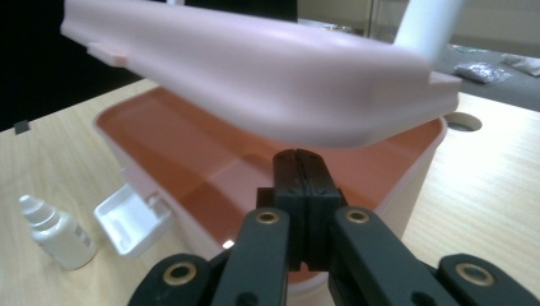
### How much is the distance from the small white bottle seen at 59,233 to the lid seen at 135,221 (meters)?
roughly 0.128 m

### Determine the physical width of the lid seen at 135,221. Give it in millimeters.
Around 35 mm across.

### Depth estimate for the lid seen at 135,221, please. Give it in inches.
Roughly 6.1 in.

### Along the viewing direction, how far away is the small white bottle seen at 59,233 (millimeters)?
I'd say 230 mm.

